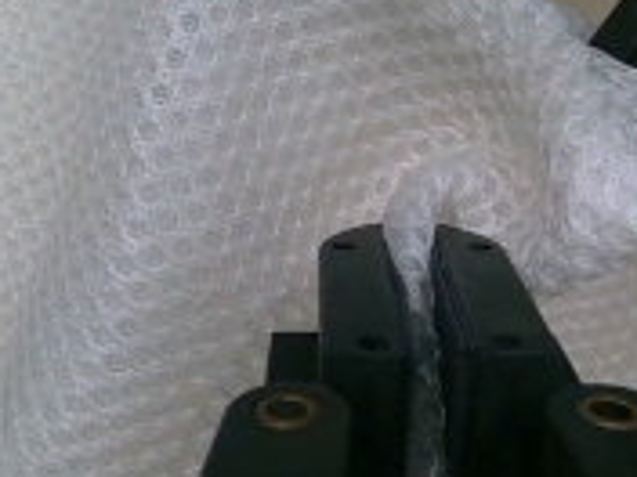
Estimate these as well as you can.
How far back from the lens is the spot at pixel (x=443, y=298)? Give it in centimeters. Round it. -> about 9 cm
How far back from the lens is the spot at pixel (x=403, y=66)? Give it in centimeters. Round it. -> about 12 cm
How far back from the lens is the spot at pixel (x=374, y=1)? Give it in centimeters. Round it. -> about 11 cm
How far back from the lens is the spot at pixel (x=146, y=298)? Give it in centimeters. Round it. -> about 12 cm
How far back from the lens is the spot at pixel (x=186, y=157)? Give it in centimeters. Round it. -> about 12 cm
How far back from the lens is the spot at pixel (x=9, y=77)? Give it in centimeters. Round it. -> about 15 cm
